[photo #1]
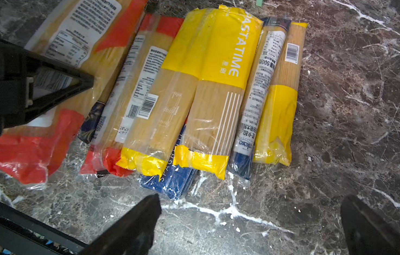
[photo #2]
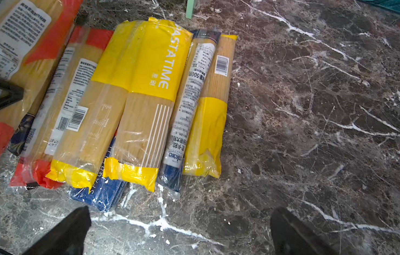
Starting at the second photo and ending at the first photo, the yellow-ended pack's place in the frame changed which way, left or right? Right
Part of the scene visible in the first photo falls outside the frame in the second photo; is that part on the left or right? Left
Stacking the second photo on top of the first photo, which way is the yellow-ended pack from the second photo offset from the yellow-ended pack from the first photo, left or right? Left
